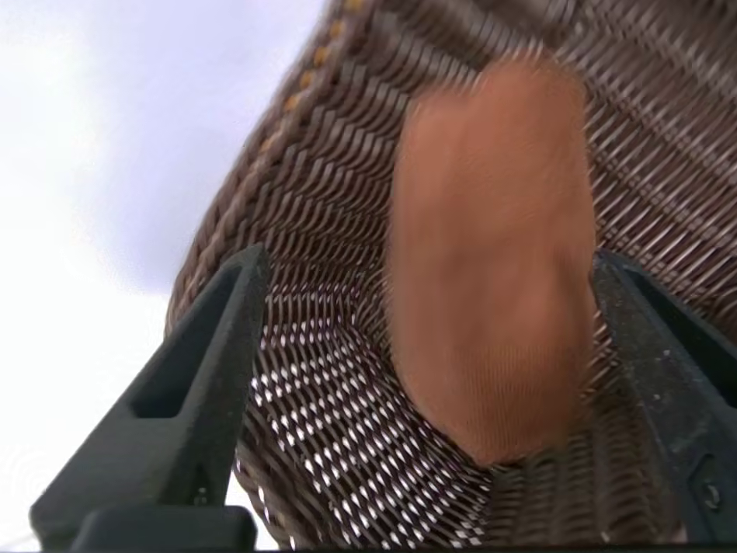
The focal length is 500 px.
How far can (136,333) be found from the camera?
0.296 m

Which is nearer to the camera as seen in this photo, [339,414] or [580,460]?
[580,460]

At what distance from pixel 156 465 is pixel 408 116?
183 mm

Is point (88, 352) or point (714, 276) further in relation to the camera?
point (88, 352)

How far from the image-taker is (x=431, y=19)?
0.195m

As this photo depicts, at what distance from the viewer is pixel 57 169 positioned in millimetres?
215

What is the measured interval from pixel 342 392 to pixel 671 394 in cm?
18.7

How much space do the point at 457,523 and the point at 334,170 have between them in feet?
0.556

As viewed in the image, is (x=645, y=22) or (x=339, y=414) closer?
(x=645, y=22)

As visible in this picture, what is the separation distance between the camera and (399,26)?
7.56 inches

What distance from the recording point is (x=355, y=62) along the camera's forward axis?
194mm

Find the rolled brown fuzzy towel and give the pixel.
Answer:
(491, 261)

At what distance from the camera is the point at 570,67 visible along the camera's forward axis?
0.712 ft

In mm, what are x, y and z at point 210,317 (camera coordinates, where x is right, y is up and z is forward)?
(-32, -8, 105)

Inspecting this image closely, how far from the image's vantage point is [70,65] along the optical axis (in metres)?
0.194

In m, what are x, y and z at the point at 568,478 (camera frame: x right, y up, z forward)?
(0.083, -0.084, 0.202)

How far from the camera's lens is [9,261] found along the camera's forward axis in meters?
0.233

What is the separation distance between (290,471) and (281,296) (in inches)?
3.40
